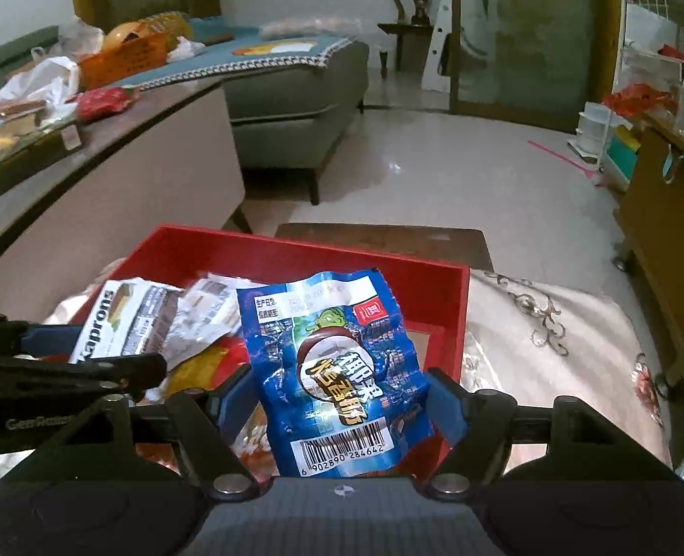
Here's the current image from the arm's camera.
(1) How far into the scene is the spot at column 605, row 300, counting from the camera?
Solution: 33.0 centimeters.
(2) Give a pixel on the blue snack packet, and its distance along the optical axis in cm.
Solution: column 340, row 370, 13.2 centimeters
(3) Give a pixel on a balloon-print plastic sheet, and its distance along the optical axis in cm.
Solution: There isn't a balloon-print plastic sheet in this view.
